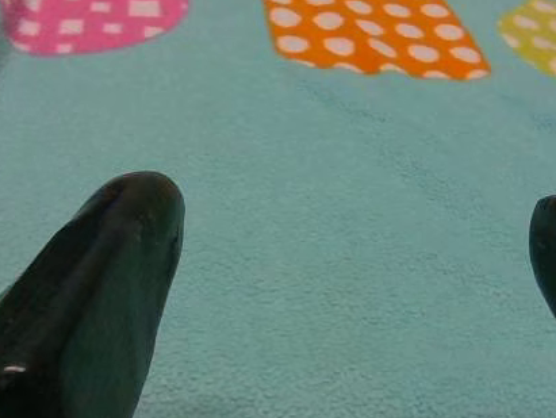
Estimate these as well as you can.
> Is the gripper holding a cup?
No, it's holding nothing.
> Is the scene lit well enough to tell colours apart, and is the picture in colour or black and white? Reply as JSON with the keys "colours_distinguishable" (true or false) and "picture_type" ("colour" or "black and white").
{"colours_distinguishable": true, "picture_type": "colour"}
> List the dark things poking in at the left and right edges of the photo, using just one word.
Fingers
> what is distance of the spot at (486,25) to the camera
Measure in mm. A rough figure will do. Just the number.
368
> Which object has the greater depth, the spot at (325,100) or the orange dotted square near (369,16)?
orange dotted square near (369,16)
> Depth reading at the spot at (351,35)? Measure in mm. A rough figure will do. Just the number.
332
